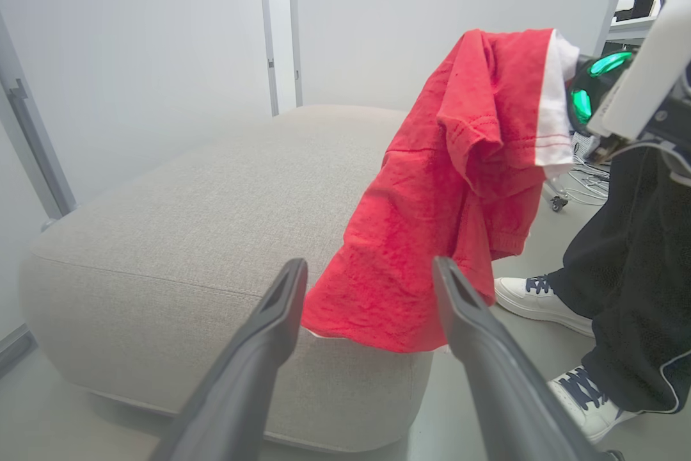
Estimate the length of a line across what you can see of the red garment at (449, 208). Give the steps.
Actual size ≈ 23.7 cm
Edge pixels: (374, 346), (548, 29)
Size in the image = sqrt((548 - 374)^2 + (346 - 29)^2) = 362 px
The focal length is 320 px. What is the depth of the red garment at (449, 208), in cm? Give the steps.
Distance = focal length * actual size / size in the image = 320 * 23.7 / 362 = 21.0 cm
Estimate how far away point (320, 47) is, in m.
1.31
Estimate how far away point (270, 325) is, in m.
0.08
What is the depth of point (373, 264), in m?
0.24
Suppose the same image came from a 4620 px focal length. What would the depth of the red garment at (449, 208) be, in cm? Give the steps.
Distance = focal length * actual size / size in the image = 4620 * 23.7 / 362 = 302.5 cm
